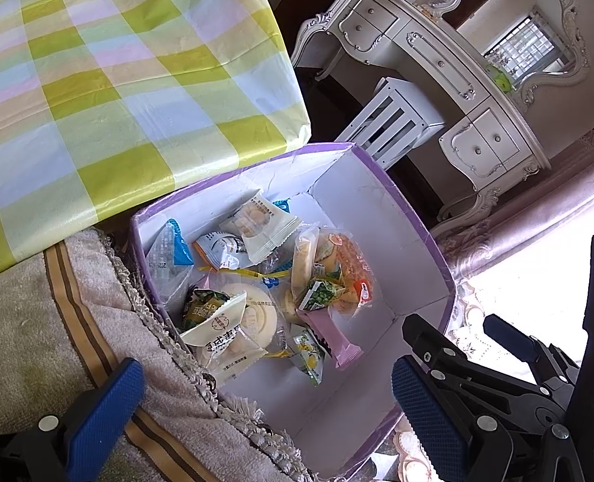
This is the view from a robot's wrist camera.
The extra depth of the box at pixel (412, 224) over the snacks at pixel (261, 288) is 9 cm.
The estimated depth of the spot at (338, 84) from the camera is 171 cm.
The camera depth at the spot at (69, 162) is 14 cm.
The real-world distance between the box at pixel (412, 224) and the snacks at pixel (261, 288) is approximately 22 cm.
The distance between the camera and the spot at (70, 415) comes out to 5 cm.
